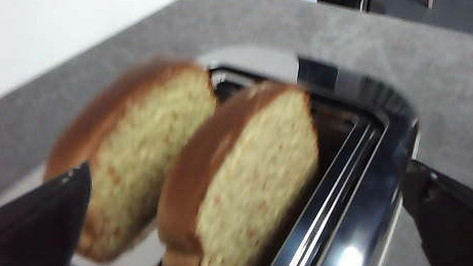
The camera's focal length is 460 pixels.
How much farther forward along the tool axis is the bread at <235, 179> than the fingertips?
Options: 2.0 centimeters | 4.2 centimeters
4.2 centimeters
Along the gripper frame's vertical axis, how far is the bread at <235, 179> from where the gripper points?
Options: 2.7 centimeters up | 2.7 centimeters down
2.7 centimeters down
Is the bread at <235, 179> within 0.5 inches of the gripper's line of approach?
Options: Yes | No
No
